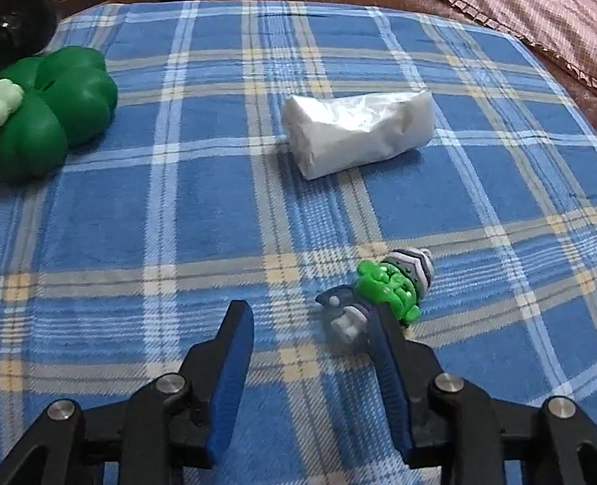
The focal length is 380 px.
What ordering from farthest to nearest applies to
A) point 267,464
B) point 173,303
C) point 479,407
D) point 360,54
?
point 360,54 > point 173,303 > point 267,464 > point 479,407

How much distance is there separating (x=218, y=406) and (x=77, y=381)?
2.88 inches

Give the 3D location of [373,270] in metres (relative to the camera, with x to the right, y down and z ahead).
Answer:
(0.026, 0.010, 0.131)

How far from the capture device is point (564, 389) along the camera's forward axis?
12.8 centimetres

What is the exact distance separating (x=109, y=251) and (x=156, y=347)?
4.6 centimetres

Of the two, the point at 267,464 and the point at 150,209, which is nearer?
the point at 267,464

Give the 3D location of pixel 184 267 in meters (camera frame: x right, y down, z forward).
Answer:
(-0.044, 0.010, 0.143)

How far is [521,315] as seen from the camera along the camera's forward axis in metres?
0.145

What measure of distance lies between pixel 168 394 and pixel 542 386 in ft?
0.470

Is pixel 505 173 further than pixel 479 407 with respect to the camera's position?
Yes

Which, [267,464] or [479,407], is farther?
[267,464]

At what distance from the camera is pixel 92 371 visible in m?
0.118

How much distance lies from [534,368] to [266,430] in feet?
0.364

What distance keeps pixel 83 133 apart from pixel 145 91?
0.161 ft

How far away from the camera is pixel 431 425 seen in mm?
72

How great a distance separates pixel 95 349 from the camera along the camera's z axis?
4.79 inches

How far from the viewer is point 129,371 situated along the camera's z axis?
4.72 inches

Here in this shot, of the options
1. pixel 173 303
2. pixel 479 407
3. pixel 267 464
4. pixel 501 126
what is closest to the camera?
pixel 479 407

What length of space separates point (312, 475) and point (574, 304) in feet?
0.472

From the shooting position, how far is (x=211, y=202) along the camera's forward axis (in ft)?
0.524

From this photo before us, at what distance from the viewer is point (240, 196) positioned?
163mm

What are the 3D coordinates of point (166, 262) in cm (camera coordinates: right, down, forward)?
(-5.2, 0.8, 14.3)

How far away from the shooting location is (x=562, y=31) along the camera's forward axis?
494mm
